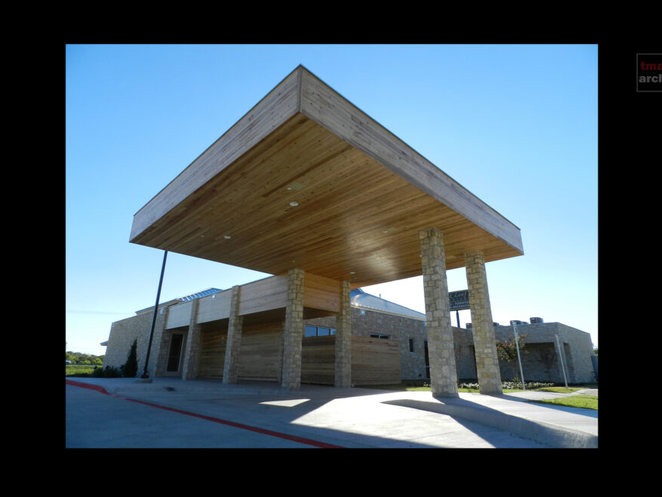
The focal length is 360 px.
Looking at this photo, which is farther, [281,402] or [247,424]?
[281,402]

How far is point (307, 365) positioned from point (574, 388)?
42.2 feet

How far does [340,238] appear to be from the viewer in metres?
12.3

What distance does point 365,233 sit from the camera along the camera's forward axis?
11.8m

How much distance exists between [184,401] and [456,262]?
1068 centimetres

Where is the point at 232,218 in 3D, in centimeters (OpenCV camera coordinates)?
(-296, -91, 1083)

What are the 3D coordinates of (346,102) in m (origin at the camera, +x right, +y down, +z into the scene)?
(0.31, -2.99, 7.38)

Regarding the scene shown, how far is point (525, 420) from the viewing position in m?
5.81

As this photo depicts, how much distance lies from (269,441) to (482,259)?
36.8ft

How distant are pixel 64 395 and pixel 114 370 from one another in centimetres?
2859

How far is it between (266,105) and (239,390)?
34.0ft

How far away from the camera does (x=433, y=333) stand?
34.9 feet

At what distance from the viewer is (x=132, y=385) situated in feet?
47.5

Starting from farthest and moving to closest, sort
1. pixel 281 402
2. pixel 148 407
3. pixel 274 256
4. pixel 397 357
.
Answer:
pixel 397 357 > pixel 274 256 > pixel 281 402 > pixel 148 407

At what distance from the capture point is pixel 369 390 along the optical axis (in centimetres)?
1446

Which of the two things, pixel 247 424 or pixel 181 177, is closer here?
pixel 247 424

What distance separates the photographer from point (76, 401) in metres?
9.41

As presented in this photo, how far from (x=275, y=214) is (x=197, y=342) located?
14.9 meters

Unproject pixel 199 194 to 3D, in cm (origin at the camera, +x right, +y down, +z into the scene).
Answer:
(-343, -141, 943)

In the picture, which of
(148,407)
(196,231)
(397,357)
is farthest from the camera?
(397,357)

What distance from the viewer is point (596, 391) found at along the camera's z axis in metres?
15.1

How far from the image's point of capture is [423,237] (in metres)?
11.6
